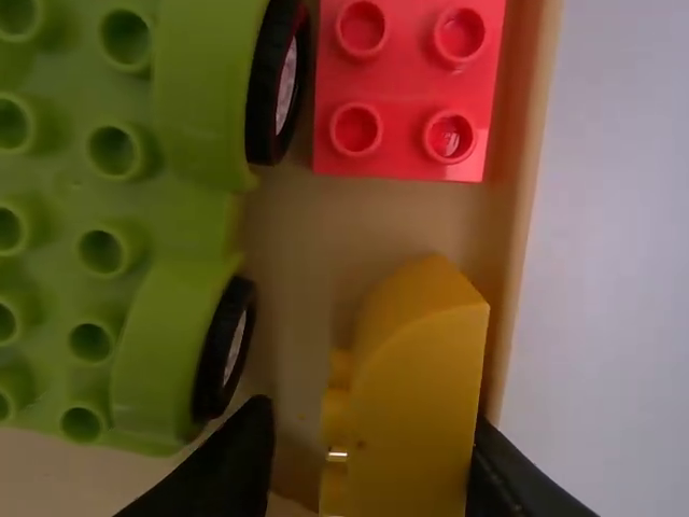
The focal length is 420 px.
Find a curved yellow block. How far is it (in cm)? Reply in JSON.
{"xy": [420, 334], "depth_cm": 6.1}
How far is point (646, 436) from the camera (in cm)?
10.0
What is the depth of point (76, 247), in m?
0.065
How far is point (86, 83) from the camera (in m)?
0.060
